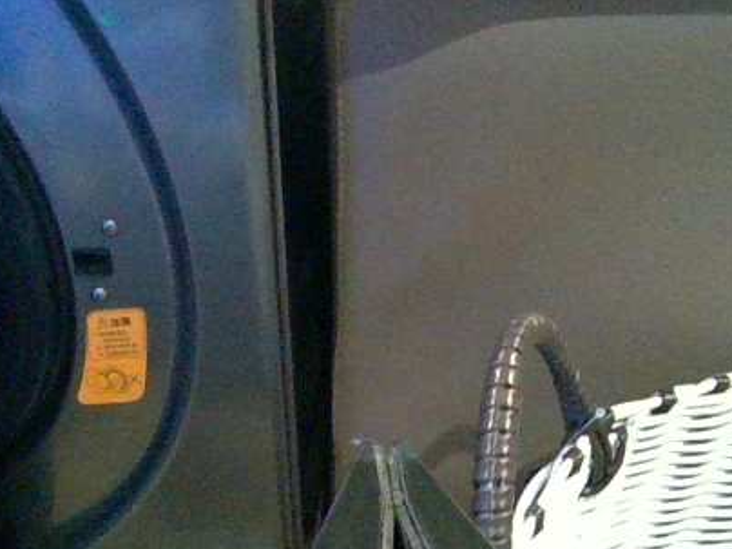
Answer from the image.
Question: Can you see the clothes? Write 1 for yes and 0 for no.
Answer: 0

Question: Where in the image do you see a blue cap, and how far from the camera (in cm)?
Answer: I can't see the blue cap here.

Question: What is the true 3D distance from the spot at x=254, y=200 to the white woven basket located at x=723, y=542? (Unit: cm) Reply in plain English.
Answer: Going straight from the spot at x=254, y=200 to the white woven basket located at x=723, y=542 covers 32.0cm.

